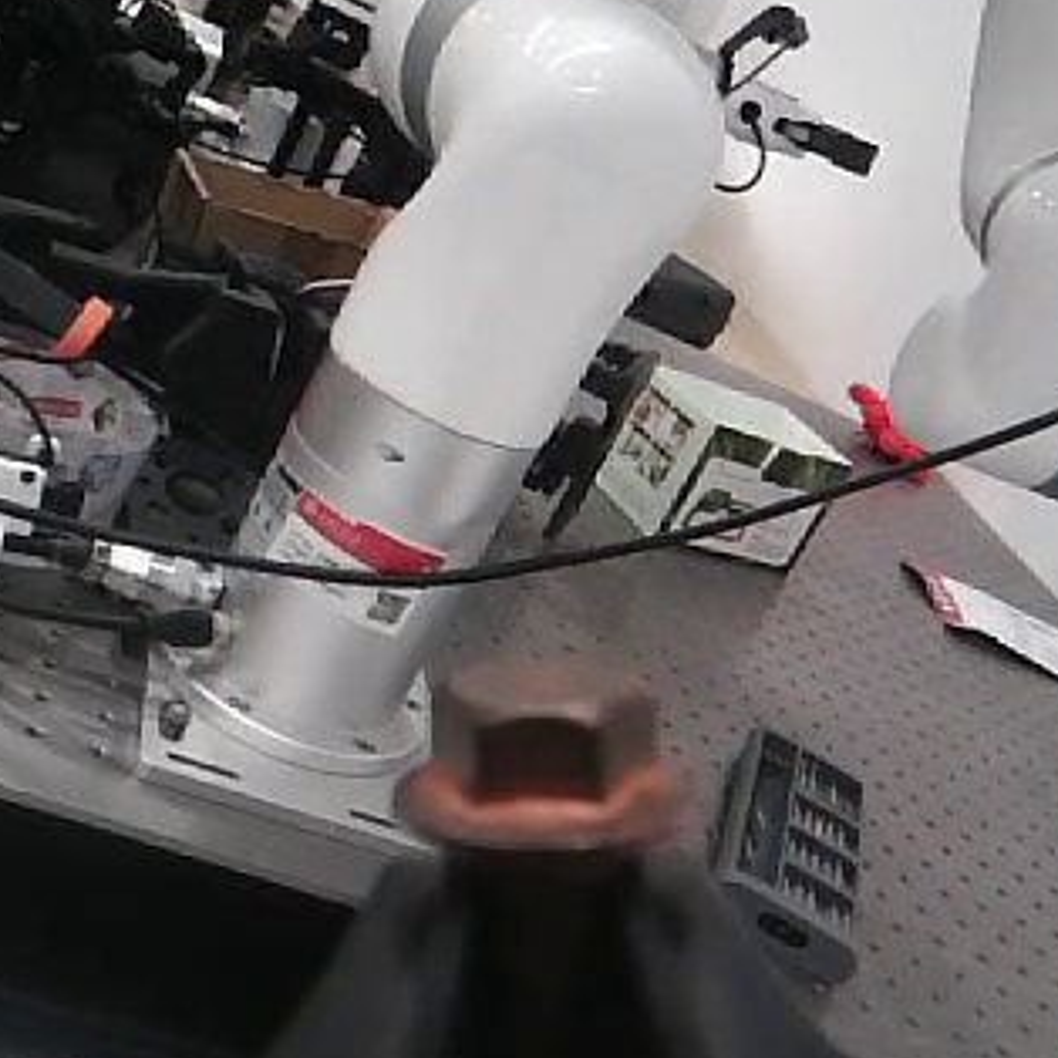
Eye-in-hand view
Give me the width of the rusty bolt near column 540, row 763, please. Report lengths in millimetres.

About 16 millimetres

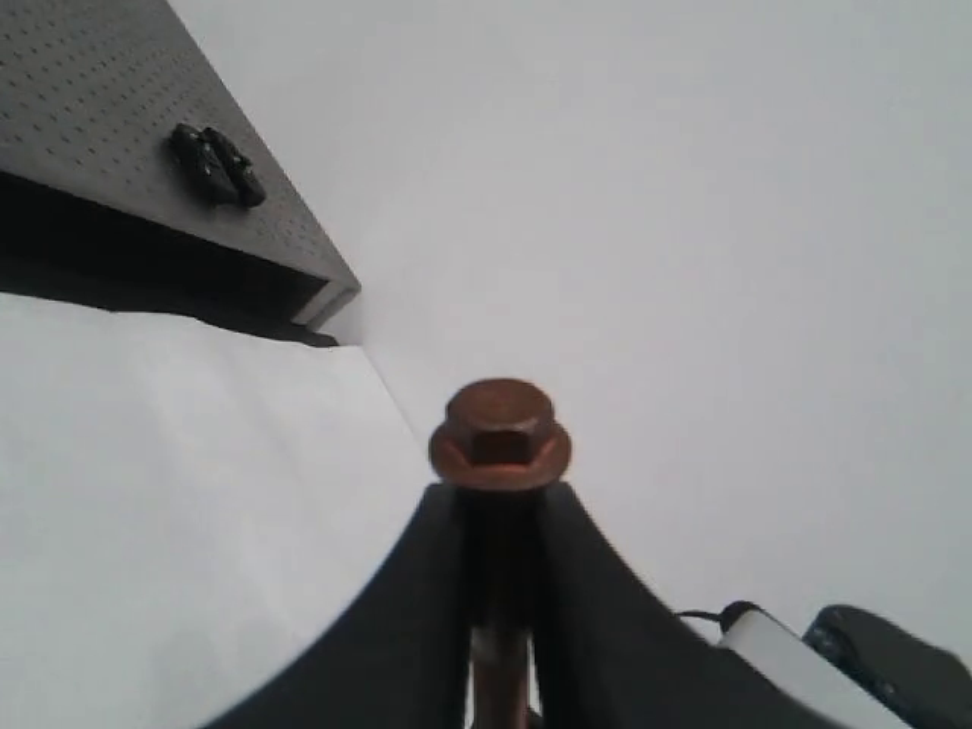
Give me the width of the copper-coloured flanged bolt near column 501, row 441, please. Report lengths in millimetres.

About 19 millimetres

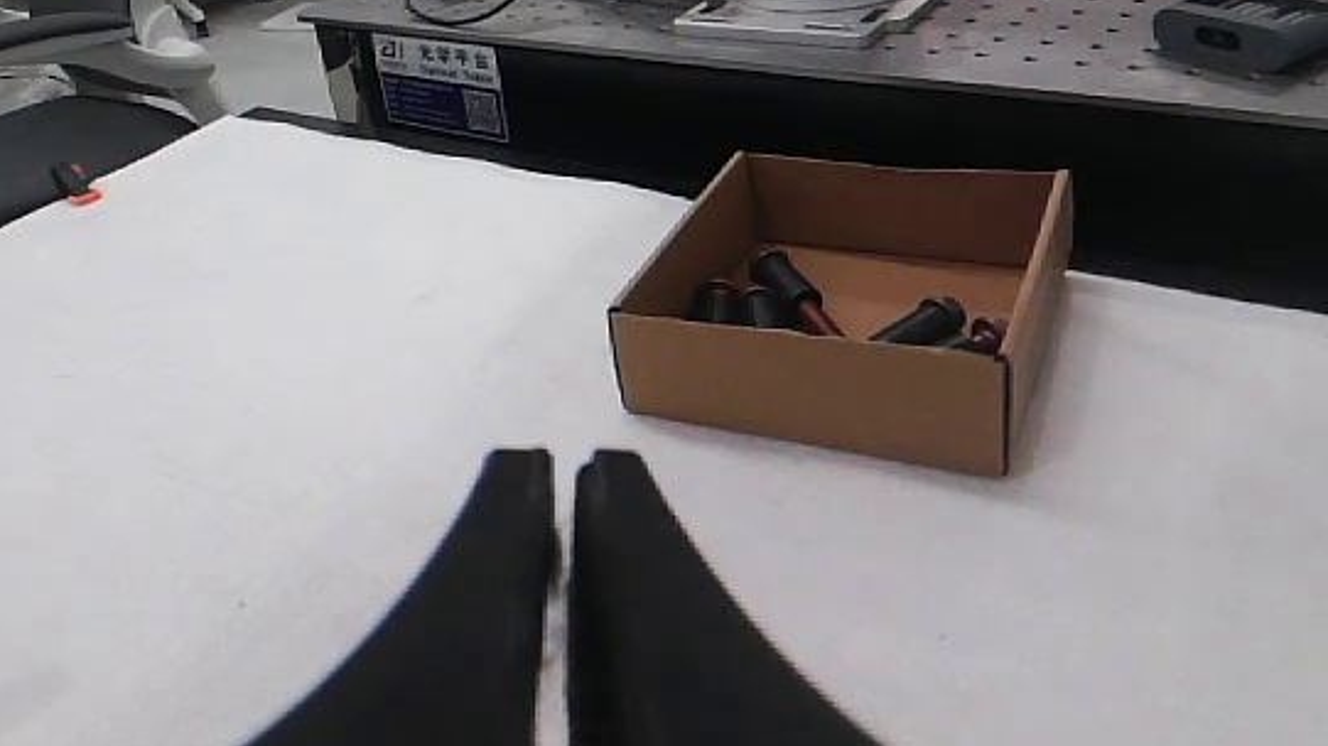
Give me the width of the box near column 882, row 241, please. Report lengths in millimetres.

About 159 millimetres

